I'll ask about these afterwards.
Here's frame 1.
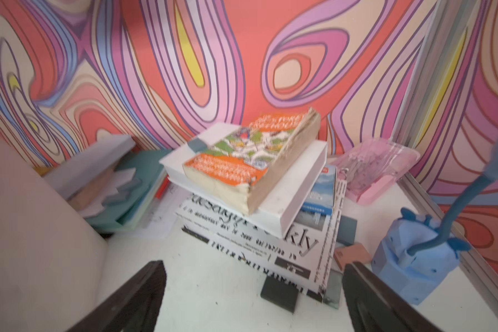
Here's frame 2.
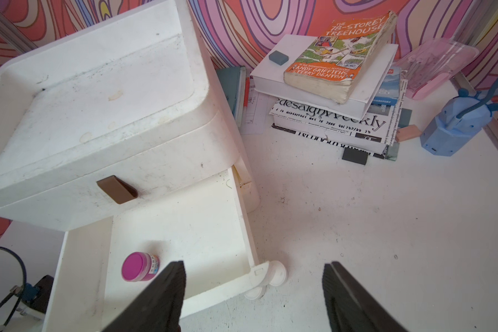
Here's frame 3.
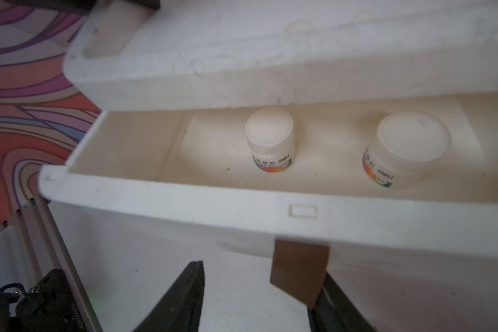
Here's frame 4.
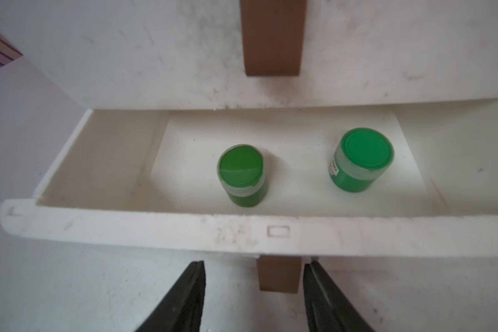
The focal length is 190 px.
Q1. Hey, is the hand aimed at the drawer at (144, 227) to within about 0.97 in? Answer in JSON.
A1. {"answer": false}

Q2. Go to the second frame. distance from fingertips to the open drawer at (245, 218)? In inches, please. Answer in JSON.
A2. {"answer_in": 5.3}

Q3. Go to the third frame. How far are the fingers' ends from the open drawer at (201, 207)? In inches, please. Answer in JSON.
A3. {"answer_in": 1.8}

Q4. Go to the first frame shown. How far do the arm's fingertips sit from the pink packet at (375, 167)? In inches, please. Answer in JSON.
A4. {"answer_in": 14.9}

